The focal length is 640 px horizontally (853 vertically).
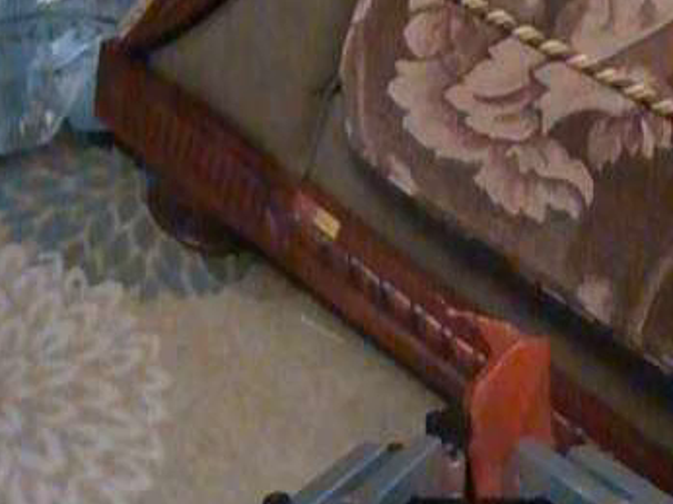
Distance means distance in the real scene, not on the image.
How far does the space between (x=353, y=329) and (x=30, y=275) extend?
37.5cm

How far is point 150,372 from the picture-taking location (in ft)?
2.361

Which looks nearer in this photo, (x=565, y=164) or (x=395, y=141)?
(x=565, y=164)

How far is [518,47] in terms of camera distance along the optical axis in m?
0.505

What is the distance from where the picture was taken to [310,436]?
73.1 cm

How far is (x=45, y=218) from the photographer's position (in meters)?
0.809

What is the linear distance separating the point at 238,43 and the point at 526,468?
59.4 centimetres

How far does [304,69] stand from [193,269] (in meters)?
0.272

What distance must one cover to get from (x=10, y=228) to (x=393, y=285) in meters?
0.440

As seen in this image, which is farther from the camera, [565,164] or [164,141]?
[164,141]

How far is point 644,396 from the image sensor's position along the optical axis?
627 millimetres

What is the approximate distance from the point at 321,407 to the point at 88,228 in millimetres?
328

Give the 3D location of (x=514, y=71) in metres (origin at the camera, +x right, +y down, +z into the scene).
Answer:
(0.149, -0.114, 0.509)

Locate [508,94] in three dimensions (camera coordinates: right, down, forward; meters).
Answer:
(0.145, -0.100, 0.514)

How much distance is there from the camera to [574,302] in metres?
0.537

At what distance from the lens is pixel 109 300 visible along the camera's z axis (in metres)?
0.764

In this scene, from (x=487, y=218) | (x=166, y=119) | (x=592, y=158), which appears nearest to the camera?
(x=592, y=158)

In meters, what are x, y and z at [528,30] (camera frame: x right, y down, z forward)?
(0.159, -0.138, 0.501)

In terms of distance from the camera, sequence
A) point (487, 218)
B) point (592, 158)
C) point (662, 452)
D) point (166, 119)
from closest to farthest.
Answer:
point (592, 158), point (487, 218), point (662, 452), point (166, 119)

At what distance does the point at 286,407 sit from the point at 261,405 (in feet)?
0.096

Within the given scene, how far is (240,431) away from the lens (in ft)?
2.324

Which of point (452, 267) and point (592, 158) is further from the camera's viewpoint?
point (452, 267)

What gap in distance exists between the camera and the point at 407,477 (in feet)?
0.525
